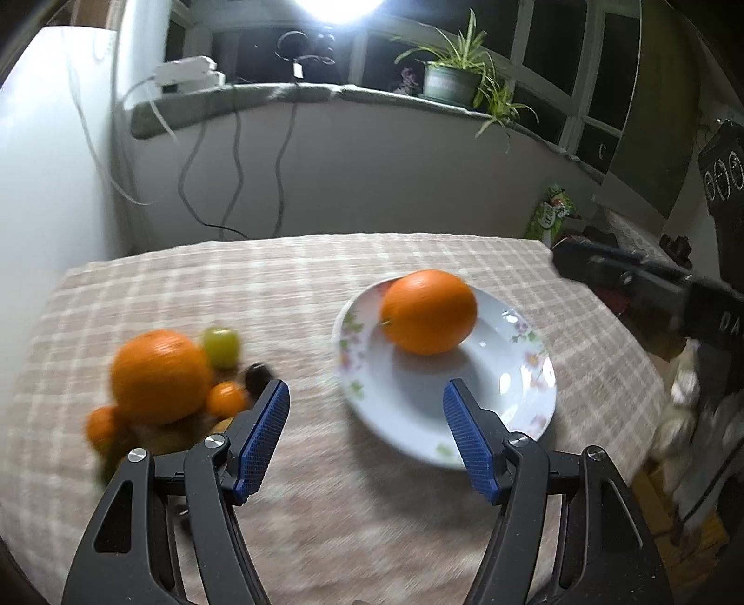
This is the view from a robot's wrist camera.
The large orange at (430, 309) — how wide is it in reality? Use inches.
2.9 in
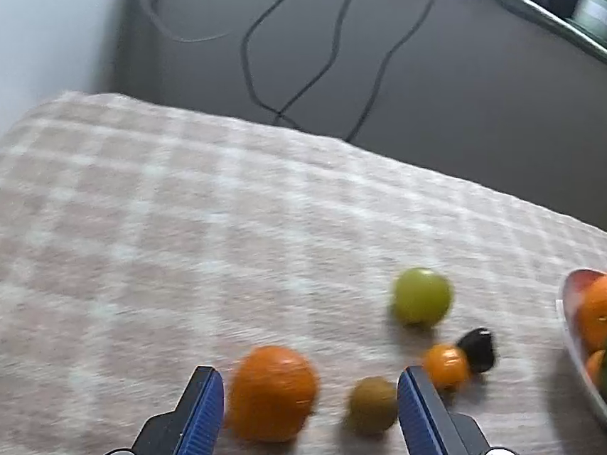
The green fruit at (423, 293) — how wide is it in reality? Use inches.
1.3 in
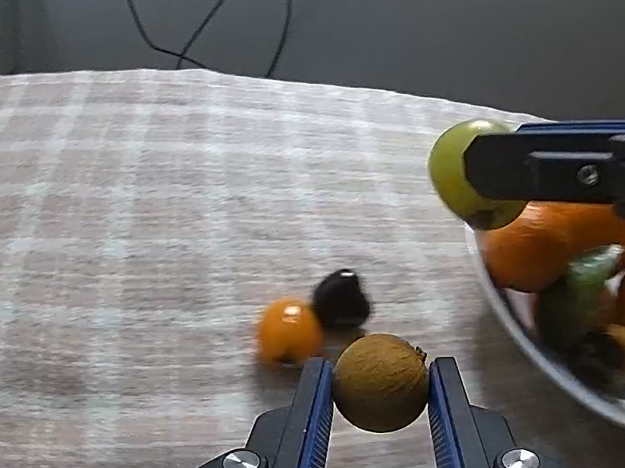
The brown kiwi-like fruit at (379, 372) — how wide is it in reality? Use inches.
0.9 in
